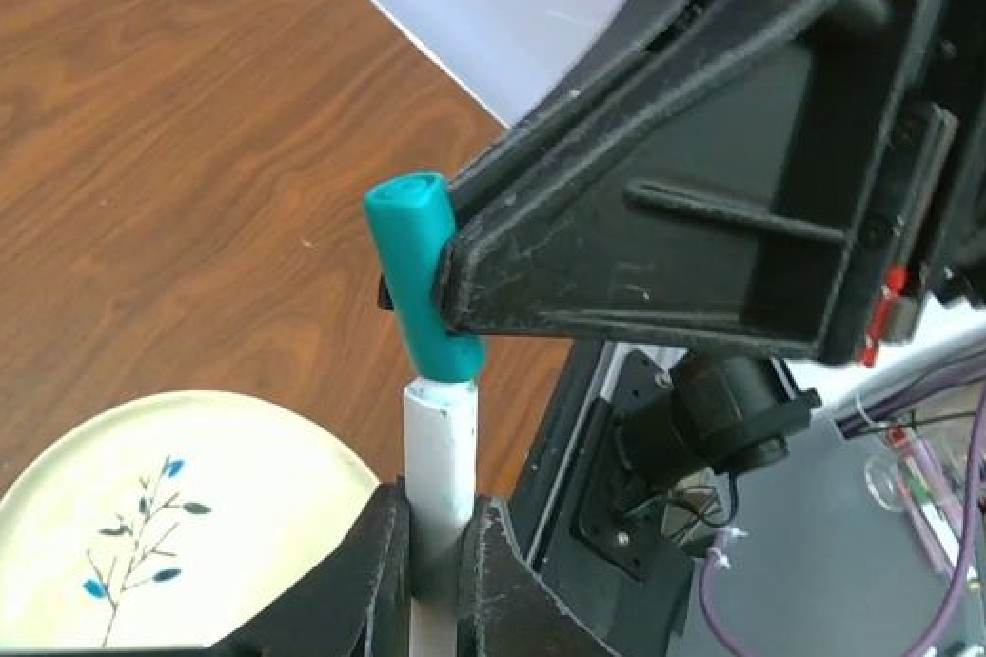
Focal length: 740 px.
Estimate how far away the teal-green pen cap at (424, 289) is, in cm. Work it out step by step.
True size ~ 3.2 cm
Edge pixels: (398, 177), (446, 382)
Size in pixels = sqrt((446 - 398)**2 + (382 - 177)**2) = 211 px
Distance from the camera = focal length * true size / size in pixels = 740 * 3.2 / 211 = 11.2 cm
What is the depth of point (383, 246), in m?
0.110
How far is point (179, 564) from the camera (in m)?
0.343
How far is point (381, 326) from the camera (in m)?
0.493
